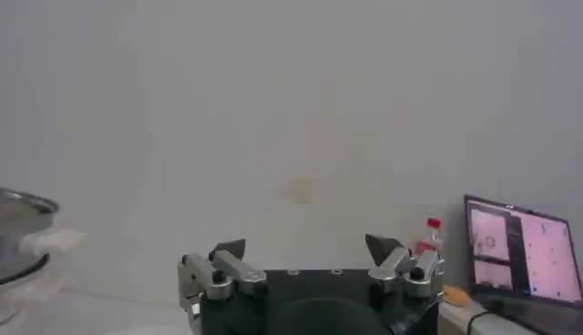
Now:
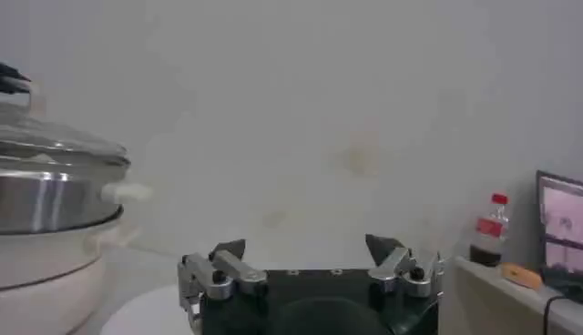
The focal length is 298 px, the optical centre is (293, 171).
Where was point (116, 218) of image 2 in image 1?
[37, 270]
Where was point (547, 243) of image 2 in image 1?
[476, 262]
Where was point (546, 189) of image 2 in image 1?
[473, 212]
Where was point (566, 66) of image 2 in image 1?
[481, 103]
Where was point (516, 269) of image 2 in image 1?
[448, 289]
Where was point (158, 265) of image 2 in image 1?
[96, 309]
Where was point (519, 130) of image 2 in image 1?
[448, 159]
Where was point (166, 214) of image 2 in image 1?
[106, 253]
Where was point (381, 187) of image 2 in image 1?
[326, 216]
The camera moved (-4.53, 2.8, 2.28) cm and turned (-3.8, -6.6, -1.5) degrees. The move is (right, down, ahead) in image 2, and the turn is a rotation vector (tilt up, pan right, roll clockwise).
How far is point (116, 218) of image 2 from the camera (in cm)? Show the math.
In image 1: (37, 270)
Lens distortion: small
Corrected for the turn = (37, 270) rotated by (3.8, 6.6, 1.5) degrees = (93, 236)
Shift in x = 93 - 116 = -23 px
Pixels from centre = 93 - 293 = -200 px
Depth = (focal length * move right - pixels from centre * move ahead) / shift = (298 * (-4.53) - (-200) * 2.28) / (-23) = (-1349.94 - (-456)) / (-23) = -893.94 / (-23) = 38.9 cm
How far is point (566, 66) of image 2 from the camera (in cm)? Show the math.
In image 1: (481, 103)
Lens distortion: small
Corrected for the turn = (481, 103) rotated by (3.8, 6.6, 1.5) degrees = (539, 81)
Shift in x = 539 - 566 = -27 px
Pixels from centre = 539 - 293 = 246 px
Depth = (focal length * move right - pixels from centre * move ahead) / shift = (298 * (-4.53) - 246 * 2.28) / (-27) = (-1349.94 - 560.88) / (-27) = -1910.82 / (-27) = 70.8 cm
